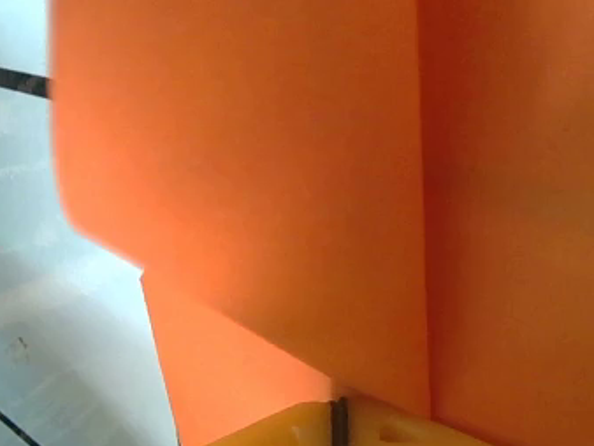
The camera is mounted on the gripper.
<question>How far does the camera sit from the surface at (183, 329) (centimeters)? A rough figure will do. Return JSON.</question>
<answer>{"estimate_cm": 12}</answer>
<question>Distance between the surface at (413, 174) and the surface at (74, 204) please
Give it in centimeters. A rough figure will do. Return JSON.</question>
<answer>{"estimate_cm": 7}</answer>
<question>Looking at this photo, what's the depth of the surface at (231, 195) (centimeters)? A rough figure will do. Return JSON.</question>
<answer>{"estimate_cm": 9}</answer>
